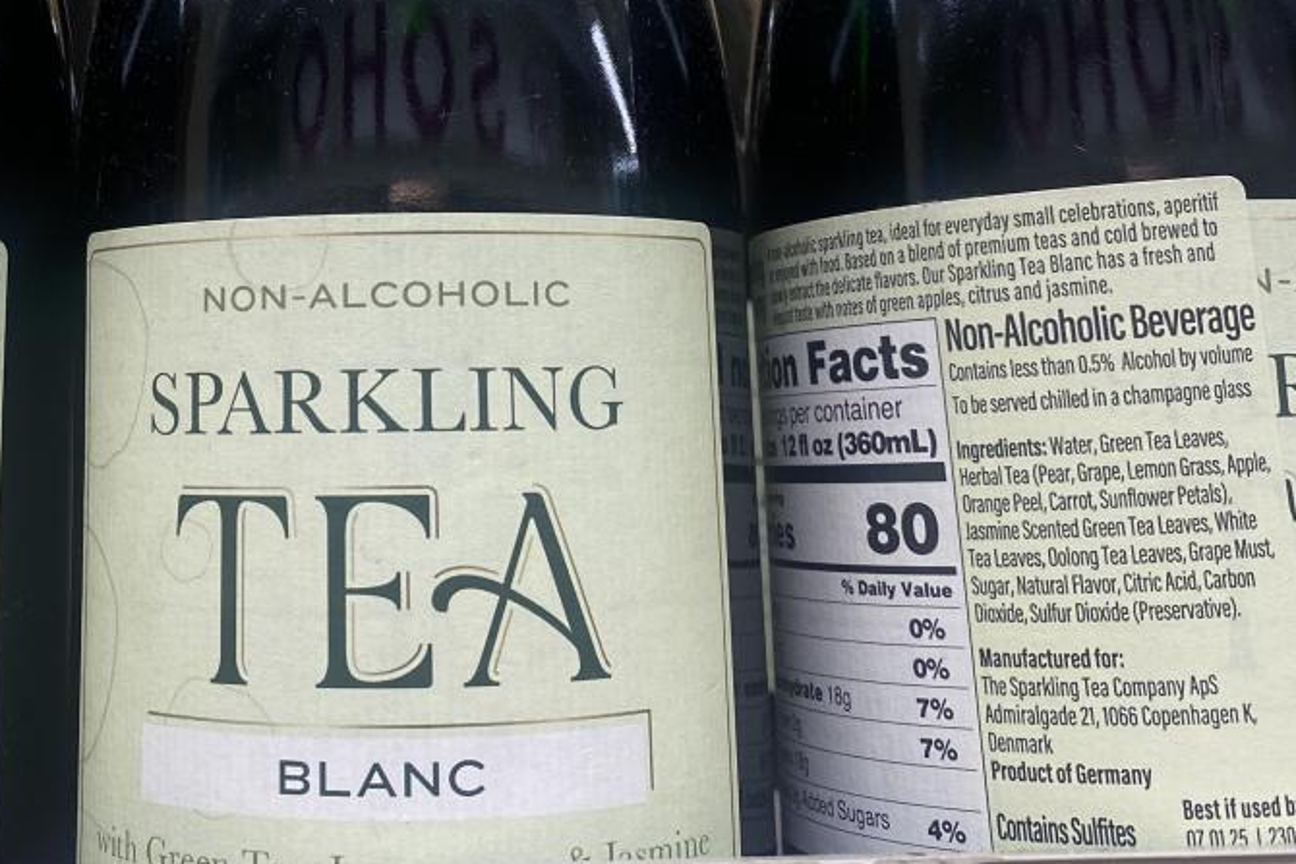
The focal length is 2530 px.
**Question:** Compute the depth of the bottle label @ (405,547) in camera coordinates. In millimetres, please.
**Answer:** 305 millimetres from the camera.

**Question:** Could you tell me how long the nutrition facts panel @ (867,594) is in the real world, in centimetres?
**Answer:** That's around 6.7 centimetres.

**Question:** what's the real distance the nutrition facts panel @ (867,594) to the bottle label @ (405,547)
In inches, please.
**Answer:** Around 2.6 inches.

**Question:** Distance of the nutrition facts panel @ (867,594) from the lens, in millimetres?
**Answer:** Maybe 328 millimetres.

